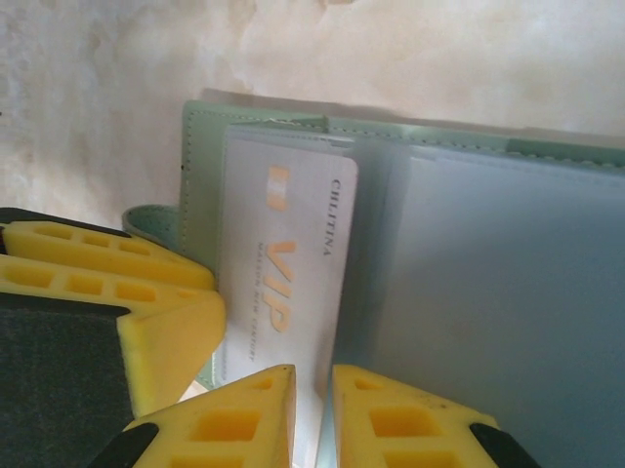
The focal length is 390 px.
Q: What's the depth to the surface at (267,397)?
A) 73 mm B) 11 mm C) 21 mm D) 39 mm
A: A)
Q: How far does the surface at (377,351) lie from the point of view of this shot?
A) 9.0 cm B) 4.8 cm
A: A)
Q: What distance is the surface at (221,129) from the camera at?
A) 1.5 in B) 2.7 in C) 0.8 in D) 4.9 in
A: D)
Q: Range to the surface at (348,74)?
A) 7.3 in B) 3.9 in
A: B)
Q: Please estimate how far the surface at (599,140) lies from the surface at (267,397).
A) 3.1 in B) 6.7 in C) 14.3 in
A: A)
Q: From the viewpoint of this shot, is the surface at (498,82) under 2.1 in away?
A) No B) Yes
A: A)
